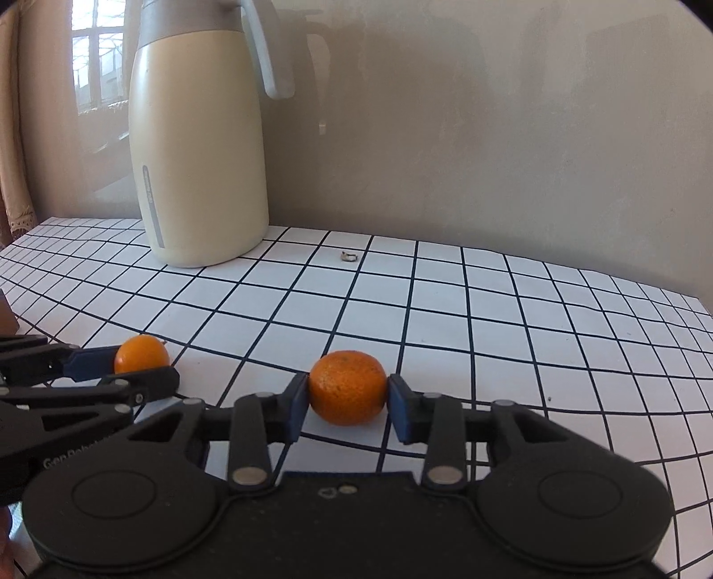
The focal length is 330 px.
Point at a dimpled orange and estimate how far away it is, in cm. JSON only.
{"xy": [348, 386], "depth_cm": 12.9}
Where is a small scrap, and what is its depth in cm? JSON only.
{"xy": [349, 256], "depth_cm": 30.8}
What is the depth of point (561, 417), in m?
0.161
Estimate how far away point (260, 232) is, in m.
0.316
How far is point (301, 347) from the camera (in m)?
0.213
